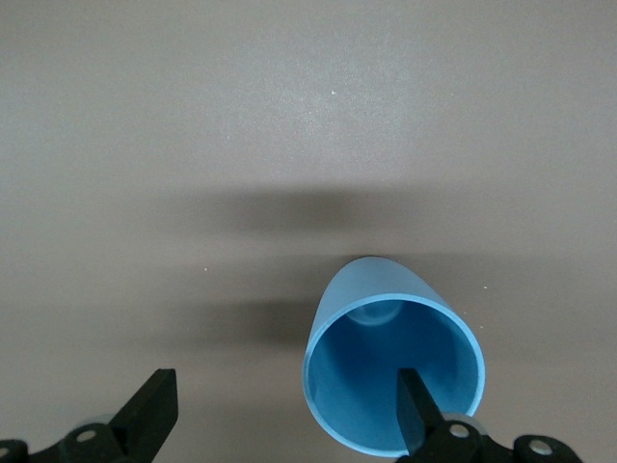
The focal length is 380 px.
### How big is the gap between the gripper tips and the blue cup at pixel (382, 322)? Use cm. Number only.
12.5

